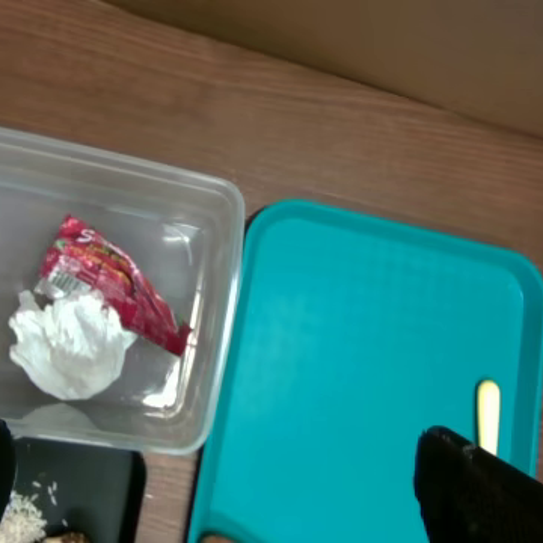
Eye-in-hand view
**Question:** How far must the end effector move forward until its tips are level with the red wrapper?
**Answer:** 28.8 centimetres

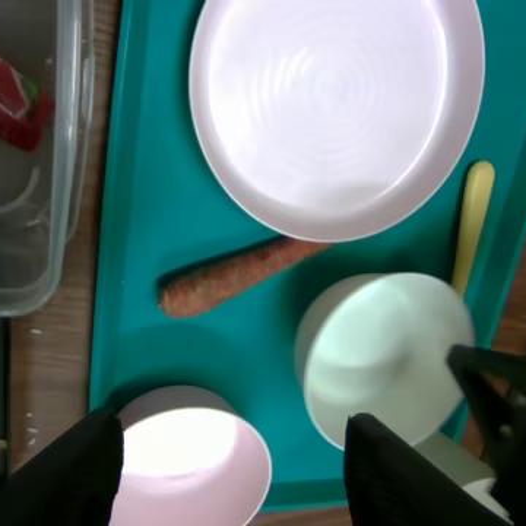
**Question:** How far must the end effector move forward until its tips are level with the white bowl at (385, 323)?
**Answer:** 20.0 centimetres

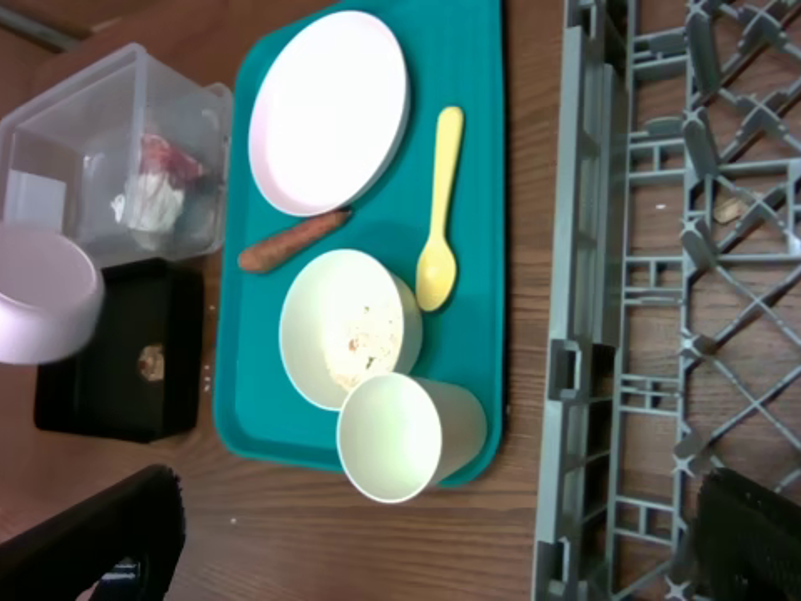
**Question:** How far must the end effector move forward until its tips are level with the teal tray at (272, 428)?
**Answer:** 32.5 centimetres

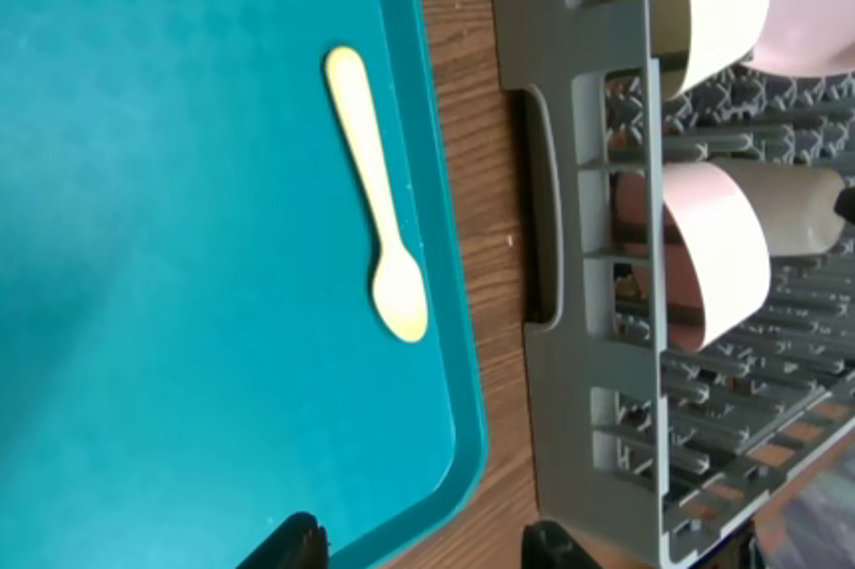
**Question:** How far must the end effector move forward until its tips are level with the spoon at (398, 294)?
**Answer:** 26.5 centimetres

